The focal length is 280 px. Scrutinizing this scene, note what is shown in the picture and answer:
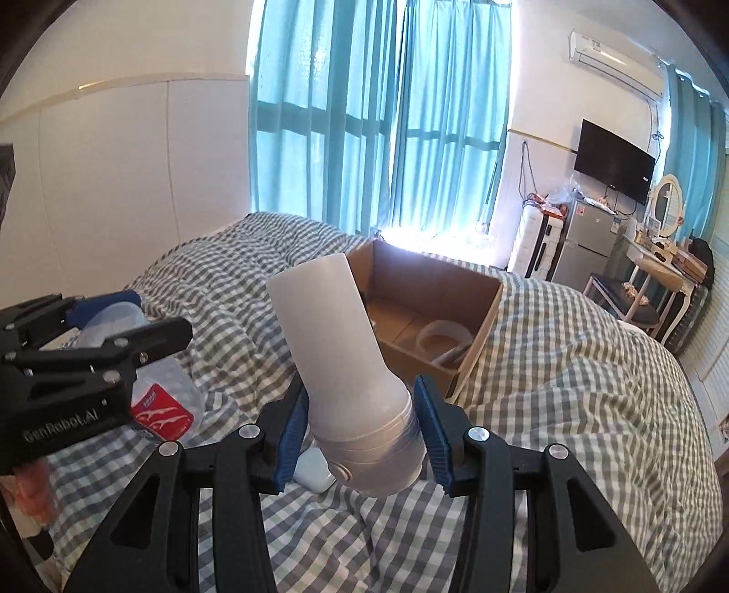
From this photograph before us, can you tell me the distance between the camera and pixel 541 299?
423 millimetres

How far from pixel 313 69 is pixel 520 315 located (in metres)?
1.371

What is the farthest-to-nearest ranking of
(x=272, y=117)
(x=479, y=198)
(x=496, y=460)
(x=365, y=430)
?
1. (x=479, y=198)
2. (x=272, y=117)
3. (x=365, y=430)
4. (x=496, y=460)

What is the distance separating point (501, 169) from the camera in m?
1.863

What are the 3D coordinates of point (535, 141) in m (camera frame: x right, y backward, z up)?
(1.314, -1.593, 1.273)

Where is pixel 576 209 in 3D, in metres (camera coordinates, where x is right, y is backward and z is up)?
(1.408, -1.398, 0.645)

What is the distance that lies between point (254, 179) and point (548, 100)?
215.4 cm

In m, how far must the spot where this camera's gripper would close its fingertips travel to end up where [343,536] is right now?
0.155

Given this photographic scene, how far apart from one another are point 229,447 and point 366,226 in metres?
2.083

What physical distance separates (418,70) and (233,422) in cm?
261.8

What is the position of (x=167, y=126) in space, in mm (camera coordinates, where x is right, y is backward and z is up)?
(-556, -520, 506)

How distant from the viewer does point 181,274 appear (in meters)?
0.437

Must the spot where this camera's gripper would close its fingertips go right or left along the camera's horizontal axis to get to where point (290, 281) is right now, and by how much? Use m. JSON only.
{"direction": "left", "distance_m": 0.025}

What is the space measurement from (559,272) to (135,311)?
215.4cm

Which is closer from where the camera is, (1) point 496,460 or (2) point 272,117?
(1) point 496,460

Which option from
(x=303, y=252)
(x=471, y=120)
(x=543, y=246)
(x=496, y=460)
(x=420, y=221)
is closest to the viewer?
(x=496, y=460)

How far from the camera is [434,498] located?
7.30 inches

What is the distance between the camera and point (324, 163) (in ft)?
4.509

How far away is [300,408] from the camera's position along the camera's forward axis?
9.3 centimetres

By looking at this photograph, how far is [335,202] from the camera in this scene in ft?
5.398

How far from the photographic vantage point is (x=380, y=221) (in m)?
2.249

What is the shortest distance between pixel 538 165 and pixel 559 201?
37.4 cm

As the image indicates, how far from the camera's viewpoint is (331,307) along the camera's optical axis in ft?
0.300

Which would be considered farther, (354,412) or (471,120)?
(471,120)

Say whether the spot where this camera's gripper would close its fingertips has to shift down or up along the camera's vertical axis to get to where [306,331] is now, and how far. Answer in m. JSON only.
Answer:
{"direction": "up", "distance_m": 0.028}

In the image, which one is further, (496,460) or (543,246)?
(543,246)

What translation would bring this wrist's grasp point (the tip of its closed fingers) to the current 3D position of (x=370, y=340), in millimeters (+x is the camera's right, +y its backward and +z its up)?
(1, 28, 24)
